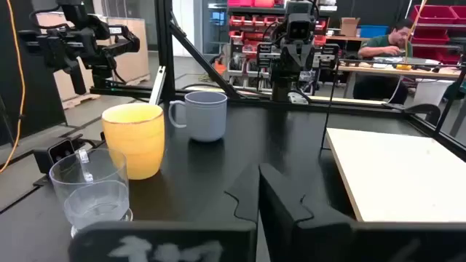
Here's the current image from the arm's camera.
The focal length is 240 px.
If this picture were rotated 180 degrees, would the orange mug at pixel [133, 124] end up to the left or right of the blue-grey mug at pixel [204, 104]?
right
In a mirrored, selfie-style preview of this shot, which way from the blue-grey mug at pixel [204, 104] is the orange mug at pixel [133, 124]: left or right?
right
